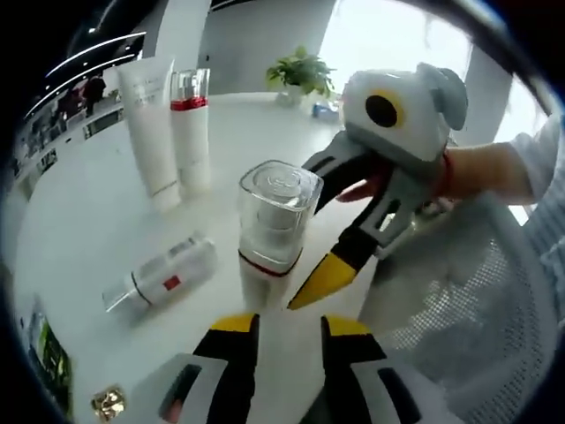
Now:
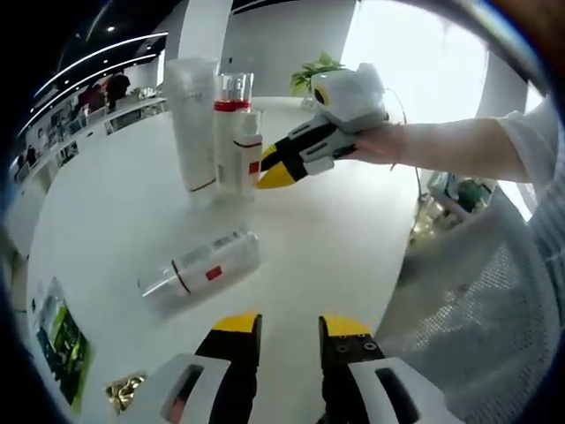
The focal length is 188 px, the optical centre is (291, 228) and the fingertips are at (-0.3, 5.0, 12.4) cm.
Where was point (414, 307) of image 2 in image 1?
[399, 303]
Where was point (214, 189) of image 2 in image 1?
[174, 192]
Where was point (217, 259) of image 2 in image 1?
[174, 268]
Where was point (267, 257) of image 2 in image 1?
[223, 263]
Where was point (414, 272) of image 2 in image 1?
[394, 265]
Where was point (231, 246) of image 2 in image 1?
[187, 254]
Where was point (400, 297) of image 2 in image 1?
[381, 292]
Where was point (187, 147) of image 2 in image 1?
[144, 152]
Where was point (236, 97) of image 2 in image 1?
[192, 95]
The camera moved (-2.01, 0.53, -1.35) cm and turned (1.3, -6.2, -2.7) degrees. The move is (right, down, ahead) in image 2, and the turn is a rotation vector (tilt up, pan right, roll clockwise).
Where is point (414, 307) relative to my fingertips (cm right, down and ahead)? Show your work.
In image 1: (399, 303)
Lens distortion: too large to triangulate
Depth ≈ 15.8 cm
Right of the camera ≈ 13.5 cm
Down from the camera ≈ 8.6 cm
From the fingertips = (right, down, depth) - fingertips = (13.5, 8.6, 15.8) - (-0.3, 5.0, 12.4) = (13.8, 3.6, 3.4) cm
Between the fingers? no
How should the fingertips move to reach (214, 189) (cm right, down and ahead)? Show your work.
In image 1: (174, 192)
Lens distortion: too large to triangulate
Depth ≈ 22.8 cm
Right of the camera ≈ -10.0 cm
Down from the camera ≈ -5.1 cm
From the fingertips = (right, down, depth) - fingertips = (-10.0, -5.1, 22.8) - (-0.3, 5.0, 12.4) = (-9.7, -10.1, 10.4) cm
Between the fingers? no
